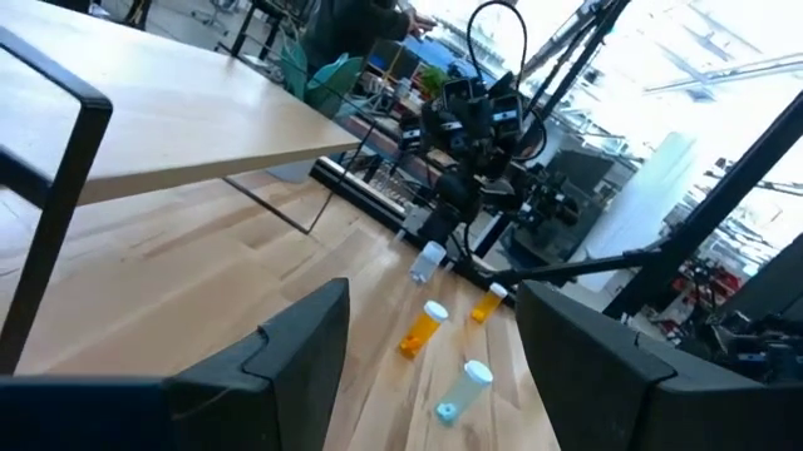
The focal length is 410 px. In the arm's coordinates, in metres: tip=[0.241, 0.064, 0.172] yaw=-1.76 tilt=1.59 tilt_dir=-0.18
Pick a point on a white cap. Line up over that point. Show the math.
White cap: at (478, 371)
Spot straight below the gripper: below the picture
Error right in the picture ≈ 0.147 m
Error up in the picture ≈ 0.211 m
Picture right, in the arm's axes = (cos(yaw), sin(yaw)) = (cos(-1.76), sin(-1.76)) = (-0.188, -0.982)
Picture up, in the arm's axes = (-sin(yaw), cos(yaw)) = (0.982, -0.188)
Move = error right · picture right + error up · picture up = 0.147 · (-0.188, -0.982) + 0.211 · (0.982, -0.188) = (0.180, -0.184) m
Goal = tip + move = (0.241, 0.064) + (0.180, -0.184) = (0.421, -0.120) m
Distance to move = √(0.180² + (-0.184)²) = 0.257 m
Already lined up (within 0.02 m)? 0.257 ≥ 0.02, so no
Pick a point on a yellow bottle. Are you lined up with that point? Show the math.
Yellow bottle: at (433, 315)
Spot straight below the gripper: below the picture
Error right in the picture ≈ 0.106 m
Error up in the picture ≈ 0.281 m
Picture right, in the arm's axes = (cos(yaw), sin(yaw)) = (cos(-1.76), sin(-1.76)) = (-0.188, -0.982)
Picture up, in the arm's axes = (-sin(yaw), cos(yaw)) = (0.982, -0.188)
Move = error right · picture right + error up · picture up = 0.106 · (-0.188, -0.982) + 0.281 · (0.982, -0.188) = (0.256, -0.157) m
Goal = tip + move = (0.241, 0.064) + (0.256, -0.157) = (0.497, -0.093) m
Distance to move = √(0.256² + (-0.157)²) = 0.300 m
Lined up (within 0.02 m)? 0.300 ≥ 0.02, so no
